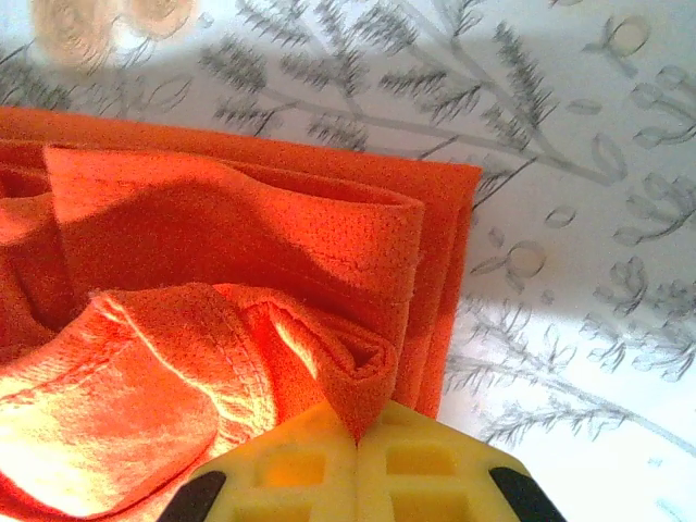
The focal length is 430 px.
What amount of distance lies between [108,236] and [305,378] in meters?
0.056

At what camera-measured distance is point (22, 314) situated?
0.096 metres

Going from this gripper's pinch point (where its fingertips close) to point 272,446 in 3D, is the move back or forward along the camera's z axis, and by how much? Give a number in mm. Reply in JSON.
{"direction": "back", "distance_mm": 22}

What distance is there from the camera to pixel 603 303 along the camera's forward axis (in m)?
0.108

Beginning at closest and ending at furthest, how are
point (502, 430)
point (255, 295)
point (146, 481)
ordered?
1. point (255, 295)
2. point (146, 481)
3. point (502, 430)

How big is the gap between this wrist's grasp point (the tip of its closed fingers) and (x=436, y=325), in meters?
0.037

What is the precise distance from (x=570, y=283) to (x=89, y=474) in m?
0.126

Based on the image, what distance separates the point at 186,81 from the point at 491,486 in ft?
0.460

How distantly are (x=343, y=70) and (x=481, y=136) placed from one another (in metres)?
0.042

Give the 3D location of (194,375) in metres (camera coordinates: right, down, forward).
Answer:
(-0.030, 0.022, 0.081)

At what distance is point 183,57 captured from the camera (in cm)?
13.6

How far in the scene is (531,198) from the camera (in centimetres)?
10.8

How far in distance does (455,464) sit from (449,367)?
0.208 ft

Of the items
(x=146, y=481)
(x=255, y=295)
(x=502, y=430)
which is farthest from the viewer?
(x=502, y=430)

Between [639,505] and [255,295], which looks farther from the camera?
[639,505]

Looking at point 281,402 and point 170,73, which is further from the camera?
point 170,73

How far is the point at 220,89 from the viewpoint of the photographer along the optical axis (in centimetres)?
13.4

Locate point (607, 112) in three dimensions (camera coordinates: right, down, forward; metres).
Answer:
(0.059, -0.034, 0.097)

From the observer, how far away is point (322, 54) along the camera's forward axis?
4.66 inches

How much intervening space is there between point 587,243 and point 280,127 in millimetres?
92

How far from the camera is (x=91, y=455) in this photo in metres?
0.095

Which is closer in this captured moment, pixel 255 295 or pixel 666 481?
pixel 255 295

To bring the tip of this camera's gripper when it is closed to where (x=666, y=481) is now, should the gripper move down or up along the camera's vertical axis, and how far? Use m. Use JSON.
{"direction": "down", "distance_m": 0.024}

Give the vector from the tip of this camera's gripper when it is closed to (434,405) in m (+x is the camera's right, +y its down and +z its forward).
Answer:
(0.024, 0.007, 0.032)

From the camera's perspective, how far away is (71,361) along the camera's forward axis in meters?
0.083

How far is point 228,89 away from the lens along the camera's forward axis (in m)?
0.132

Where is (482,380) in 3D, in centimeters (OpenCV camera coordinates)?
(3.9, 3.5, 12.5)
